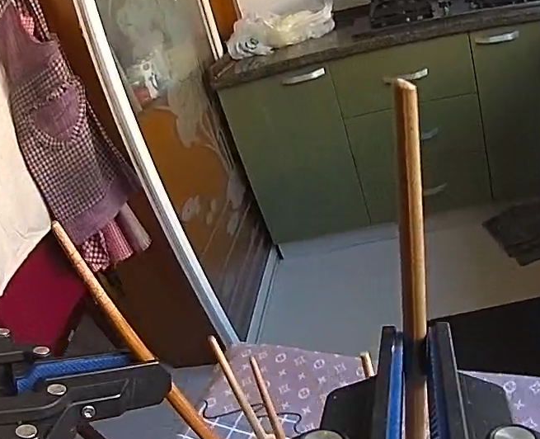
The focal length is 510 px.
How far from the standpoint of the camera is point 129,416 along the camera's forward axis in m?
1.621

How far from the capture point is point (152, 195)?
129.7cm

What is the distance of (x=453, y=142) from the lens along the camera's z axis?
168.0cm

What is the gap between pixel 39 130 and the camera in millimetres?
1208

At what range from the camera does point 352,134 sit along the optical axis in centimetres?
174.2

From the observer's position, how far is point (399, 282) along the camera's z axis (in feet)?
5.668

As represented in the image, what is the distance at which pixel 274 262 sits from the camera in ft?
6.831

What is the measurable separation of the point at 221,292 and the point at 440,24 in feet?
3.589

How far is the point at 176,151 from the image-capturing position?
58.28 inches

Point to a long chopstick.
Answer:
[408, 239]

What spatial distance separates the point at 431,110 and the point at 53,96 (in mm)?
1192

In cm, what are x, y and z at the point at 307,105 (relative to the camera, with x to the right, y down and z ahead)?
(11.9, -38.9, 171.3)

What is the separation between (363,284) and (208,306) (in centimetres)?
61.5

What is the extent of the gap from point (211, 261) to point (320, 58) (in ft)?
2.430

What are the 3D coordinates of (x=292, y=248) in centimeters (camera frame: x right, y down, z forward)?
(9.1, 11.9, 209.0)

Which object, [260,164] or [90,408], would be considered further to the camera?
[260,164]

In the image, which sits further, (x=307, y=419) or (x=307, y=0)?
(x=307, y=0)

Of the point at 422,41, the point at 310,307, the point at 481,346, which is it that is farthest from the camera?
the point at 310,307
